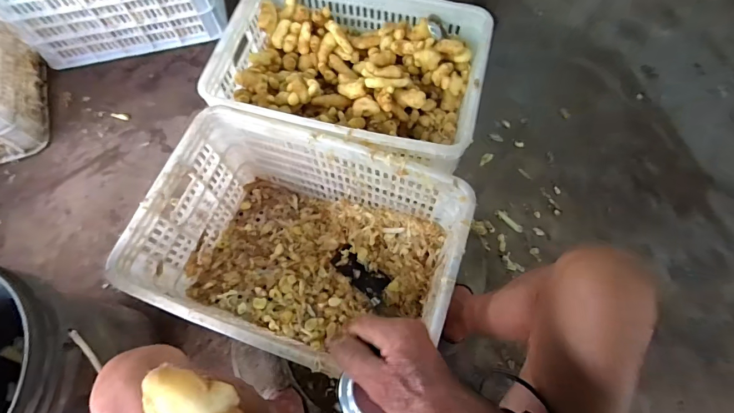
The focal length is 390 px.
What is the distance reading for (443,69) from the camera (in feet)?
2.691

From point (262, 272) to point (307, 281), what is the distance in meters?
0.106

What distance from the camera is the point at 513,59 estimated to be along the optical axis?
103.9cm

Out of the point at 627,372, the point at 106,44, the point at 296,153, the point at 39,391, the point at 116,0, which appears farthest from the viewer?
the point at 106,44

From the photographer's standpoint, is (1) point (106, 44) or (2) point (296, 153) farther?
(1) point (106, 44)

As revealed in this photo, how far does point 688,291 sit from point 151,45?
151.7cm

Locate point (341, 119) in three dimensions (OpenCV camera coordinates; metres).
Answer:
(-0.053, -0.183, 0.806)

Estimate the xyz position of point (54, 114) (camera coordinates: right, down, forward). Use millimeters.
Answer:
(-870, -256, 1074)

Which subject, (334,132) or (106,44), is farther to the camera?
(106,44)

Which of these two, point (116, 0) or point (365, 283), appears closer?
point (365, 283)

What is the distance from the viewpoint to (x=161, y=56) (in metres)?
1.154

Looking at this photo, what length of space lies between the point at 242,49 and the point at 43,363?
0.673 metres

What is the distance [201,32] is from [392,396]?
1171 millimetres

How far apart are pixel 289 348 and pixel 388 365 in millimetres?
286

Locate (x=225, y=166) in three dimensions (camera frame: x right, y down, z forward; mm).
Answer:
(-305, -85, 828)

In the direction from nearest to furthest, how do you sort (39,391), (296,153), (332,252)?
(39,391) → (296,153) → (332,252)

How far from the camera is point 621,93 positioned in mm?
1043

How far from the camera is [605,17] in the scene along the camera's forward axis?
117.7cm

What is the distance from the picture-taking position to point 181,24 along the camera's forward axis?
3.595 ft

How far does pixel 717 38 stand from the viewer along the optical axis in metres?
1.126

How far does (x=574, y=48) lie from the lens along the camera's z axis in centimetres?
114.8

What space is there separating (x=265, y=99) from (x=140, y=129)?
49.6cm

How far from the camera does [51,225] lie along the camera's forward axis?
938 millimetres
